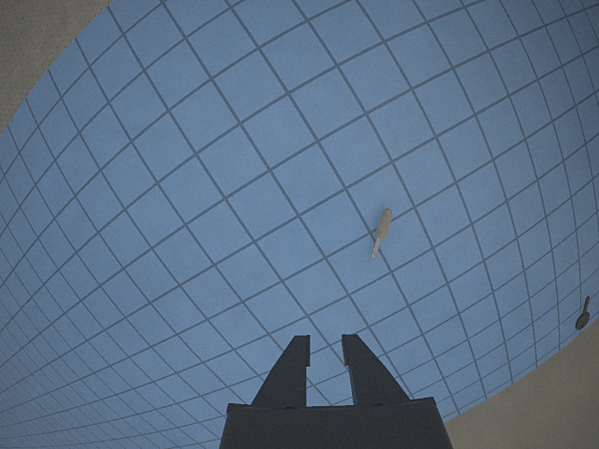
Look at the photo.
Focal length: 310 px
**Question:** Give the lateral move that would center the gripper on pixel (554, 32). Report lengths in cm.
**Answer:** right by 20.7

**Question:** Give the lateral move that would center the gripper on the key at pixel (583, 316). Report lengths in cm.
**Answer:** right by 33.3

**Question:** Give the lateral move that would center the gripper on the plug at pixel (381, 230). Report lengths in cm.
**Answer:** right by 4.2

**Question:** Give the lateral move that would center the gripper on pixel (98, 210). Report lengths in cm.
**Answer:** left by 18.5

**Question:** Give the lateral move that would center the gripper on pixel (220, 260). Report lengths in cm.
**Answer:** left by 7.8

